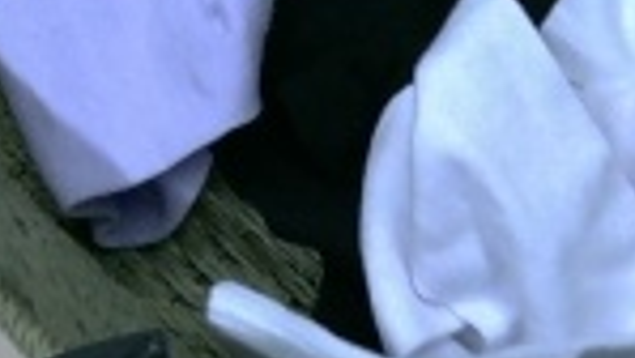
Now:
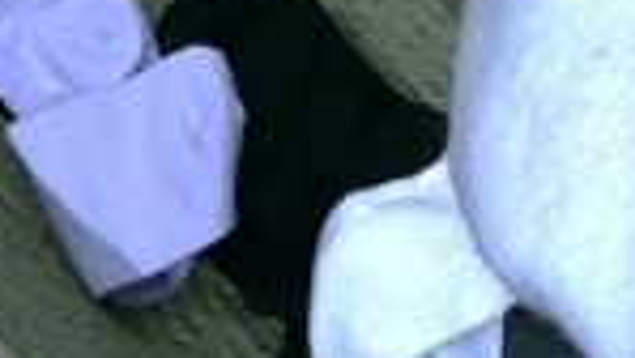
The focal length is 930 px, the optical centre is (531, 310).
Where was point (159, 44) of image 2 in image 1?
out of view
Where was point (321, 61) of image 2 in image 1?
out of view
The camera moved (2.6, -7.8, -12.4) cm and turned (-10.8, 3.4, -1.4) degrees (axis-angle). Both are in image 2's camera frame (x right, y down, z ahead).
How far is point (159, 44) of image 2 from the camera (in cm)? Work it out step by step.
Match in image 1: out of view, so can't triangulate
Depth ≈ 40.8 cm
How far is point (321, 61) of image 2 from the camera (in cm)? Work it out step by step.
Match in image 1: out of view, so can't triangulate
Depth ≈ 40.0 cm
